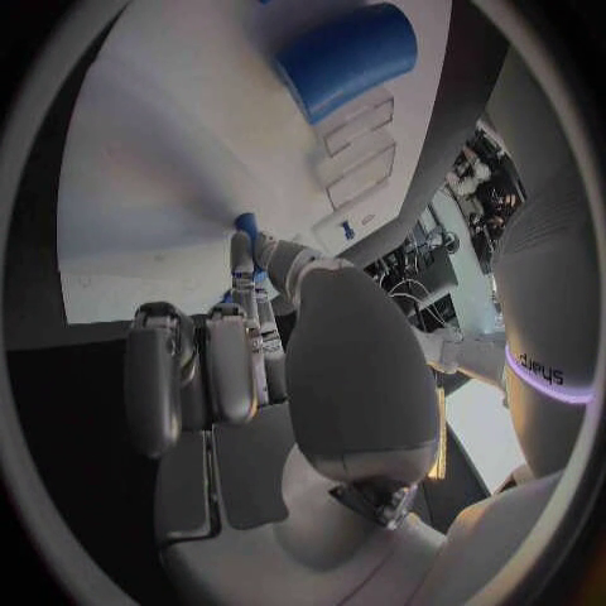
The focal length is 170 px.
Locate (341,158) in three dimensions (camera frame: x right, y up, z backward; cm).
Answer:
(3.1, 8.5, -10.6)

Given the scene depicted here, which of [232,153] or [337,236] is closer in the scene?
[232,153]

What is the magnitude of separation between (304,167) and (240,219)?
59 mm

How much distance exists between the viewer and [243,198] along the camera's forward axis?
0.367 feet

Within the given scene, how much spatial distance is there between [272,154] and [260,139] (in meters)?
0.014

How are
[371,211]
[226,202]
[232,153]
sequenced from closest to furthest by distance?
[232,153], [226,202], [371,211]

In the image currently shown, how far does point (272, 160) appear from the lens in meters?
0.098

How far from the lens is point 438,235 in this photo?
1194 mm

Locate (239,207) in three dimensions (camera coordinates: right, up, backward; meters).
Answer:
(-0.046, 0.058, -0.117)

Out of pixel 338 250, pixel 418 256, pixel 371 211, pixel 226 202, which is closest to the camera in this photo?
pixel 226 202

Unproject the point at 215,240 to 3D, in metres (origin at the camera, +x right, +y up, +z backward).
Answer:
(-0.073, 0.044, -0.134)

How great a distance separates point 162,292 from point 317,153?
7.28 inches

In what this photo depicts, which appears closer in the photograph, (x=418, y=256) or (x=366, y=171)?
(x=366, y=171)

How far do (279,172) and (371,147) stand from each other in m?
0.073

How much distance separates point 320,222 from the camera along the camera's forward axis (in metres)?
0.197

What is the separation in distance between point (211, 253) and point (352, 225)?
197 mm

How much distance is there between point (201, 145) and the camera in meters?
0.066

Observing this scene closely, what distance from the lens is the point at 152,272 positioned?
0.116 meters

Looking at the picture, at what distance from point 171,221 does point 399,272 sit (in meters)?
0.983

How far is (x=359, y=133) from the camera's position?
93mm

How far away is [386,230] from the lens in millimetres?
366

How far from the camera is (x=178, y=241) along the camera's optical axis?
0.109 metres

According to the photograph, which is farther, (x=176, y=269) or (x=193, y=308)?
(x=193, y=308)
